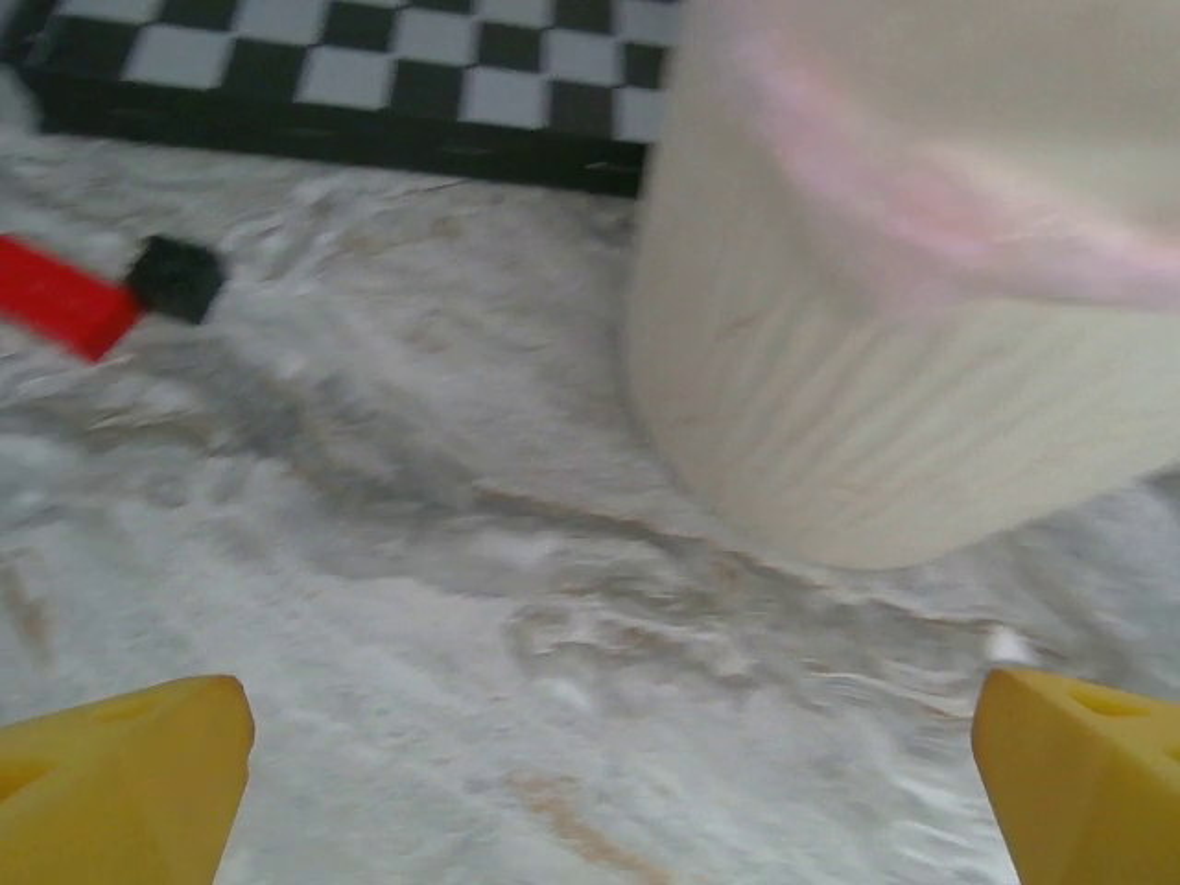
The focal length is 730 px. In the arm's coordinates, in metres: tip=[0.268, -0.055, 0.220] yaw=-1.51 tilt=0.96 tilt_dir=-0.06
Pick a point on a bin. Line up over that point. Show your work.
Bin: pixel (904, 323)
Where the gripper would land: (515, 794)
Error right in the picture ~ 0.077 m
Error up in the picture ~ 0.095 m
Picture right, in the arm's axes = (cos(yaw), sin(yaw)) = (cos(-1.51), sin(-1.51)) = (0.061, -0.998)
Picture up, in the arm's axes = (-sin(yaw), cos(yaw)) = (0.998, 0.061)
Move = error right * picture right + error up * picture up = 0.077 * (0.061, -0.998) + 0.095 * (0.998, 0.061) = (0.100, -0.071) m
Target = tip + move = (0.268, -0.055) + (0.100, -0.071) = (0.368, -0.126) m
Distance to move = sqrt(0.100**2 + (-0.071)**2) = 0.123 m
Lined up before the move (within 0.02 m)? 0.123 >= 0.02, so no
